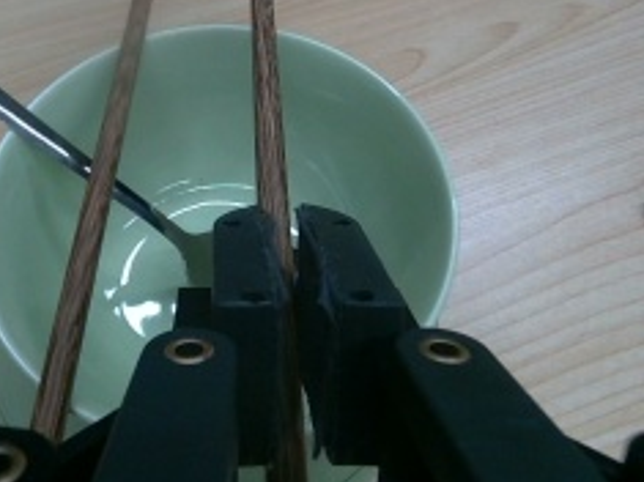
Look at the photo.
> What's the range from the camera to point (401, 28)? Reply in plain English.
The depth of point (401, 28) is 28.5 centimeters.
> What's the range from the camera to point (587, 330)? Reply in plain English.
The distance between the lens and point (587, 330) is 22.2 centimeters.
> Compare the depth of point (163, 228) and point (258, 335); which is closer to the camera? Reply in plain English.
Weighing point (163, 228) against point (258, 335) for camera distance, the nearer is point (258, 335).
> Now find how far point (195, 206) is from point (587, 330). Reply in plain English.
A string stretched from point (587, 330) to point (195, 206) would measure 14.1 centimeters.
